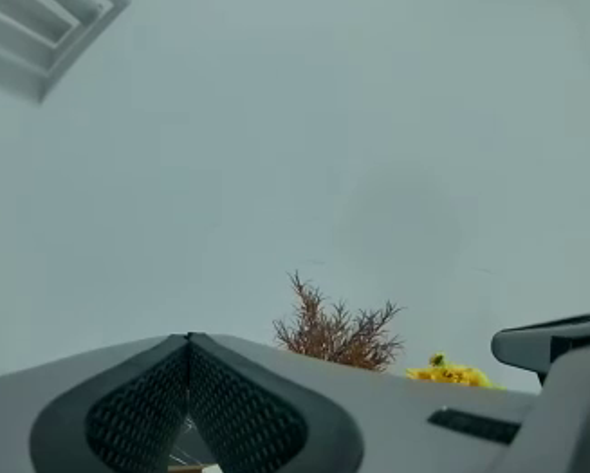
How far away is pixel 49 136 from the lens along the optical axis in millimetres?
791

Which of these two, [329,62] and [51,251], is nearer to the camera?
[329,62]

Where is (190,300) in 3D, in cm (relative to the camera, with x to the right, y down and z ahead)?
(-28.9, 19.3, 74.5)

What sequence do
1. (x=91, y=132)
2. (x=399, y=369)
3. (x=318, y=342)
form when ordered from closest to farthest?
1. (x=318, y=342)
2. (x=399, y=369)
3. (x=91, y=132)

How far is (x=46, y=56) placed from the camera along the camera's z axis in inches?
30.40

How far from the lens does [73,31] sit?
0.77 metres

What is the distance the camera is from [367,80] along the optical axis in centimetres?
69.8

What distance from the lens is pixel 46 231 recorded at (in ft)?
2.60

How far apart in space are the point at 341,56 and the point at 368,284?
605 millimetres

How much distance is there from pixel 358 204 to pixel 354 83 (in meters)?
0.32

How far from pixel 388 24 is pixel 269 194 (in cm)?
60.5

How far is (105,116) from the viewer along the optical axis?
764 mm

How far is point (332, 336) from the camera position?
1.507 feet

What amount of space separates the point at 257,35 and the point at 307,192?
518 millimetres

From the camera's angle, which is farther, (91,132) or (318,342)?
(91,132)

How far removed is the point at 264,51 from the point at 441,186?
0.61 m

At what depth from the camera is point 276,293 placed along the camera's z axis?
0.72 meters

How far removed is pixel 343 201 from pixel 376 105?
0.874 ft

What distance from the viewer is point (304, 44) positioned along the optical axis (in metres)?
0.71

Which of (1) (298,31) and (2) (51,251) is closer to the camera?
(1) (298,31)

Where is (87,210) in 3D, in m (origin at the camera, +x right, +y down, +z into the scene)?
(-0.724, -0.078, 0.774)

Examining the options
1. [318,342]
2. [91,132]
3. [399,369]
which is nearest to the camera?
[318,342]

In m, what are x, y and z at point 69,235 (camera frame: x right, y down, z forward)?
(-0.821, 0.022, 0.783)
